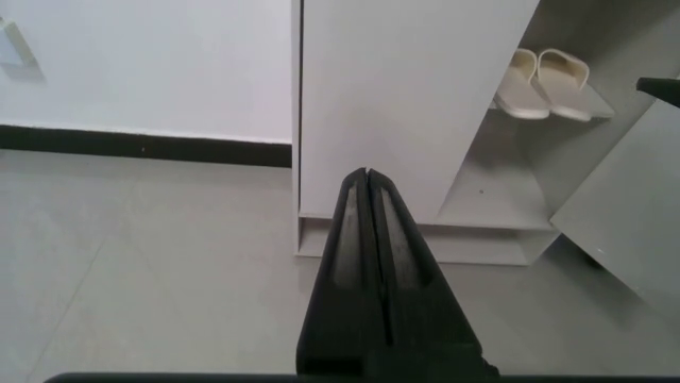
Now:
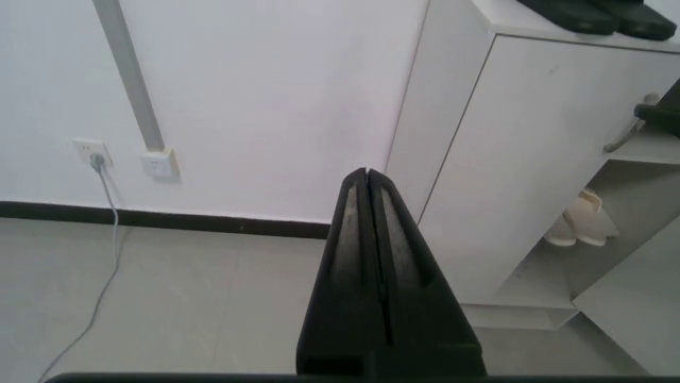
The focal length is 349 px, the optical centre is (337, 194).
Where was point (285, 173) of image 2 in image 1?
[174, 63]
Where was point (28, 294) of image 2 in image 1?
out of view
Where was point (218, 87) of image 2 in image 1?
out of view
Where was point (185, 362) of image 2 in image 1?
[28, 303]
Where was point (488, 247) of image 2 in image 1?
[417, 111]
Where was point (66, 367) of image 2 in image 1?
out of view
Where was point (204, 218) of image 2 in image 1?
[89, 135]
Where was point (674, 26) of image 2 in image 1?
out of view
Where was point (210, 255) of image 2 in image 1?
[97, 181]
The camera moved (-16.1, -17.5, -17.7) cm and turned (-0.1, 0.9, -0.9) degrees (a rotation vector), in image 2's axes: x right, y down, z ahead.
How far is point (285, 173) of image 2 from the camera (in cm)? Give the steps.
Same point in image 1: (174, 63)
Lens distortion: small
Corrected for the turn = (174, 63) rotated by (0.1, -0.9, 0.9) degrees = (169, 59)
Parallax in x = 169 − 285 = -116 px
Pixels from centre = 169 − 337 = -168 px
Depth = (focal length × move right − pixels from centre × move ahead) ÷ parallax = (349 × (-16.1) − (-168) × (-17.7)) ÷ (-116) = (-5618.9 − 2973.6) ÷ (-116) = -8592.5 ÷ (-116) = 74.1 cm
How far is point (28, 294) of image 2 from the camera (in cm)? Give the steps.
Same point in image 1: out of view, so can't triangulate
Estimated depth ≈ 71.8 cm
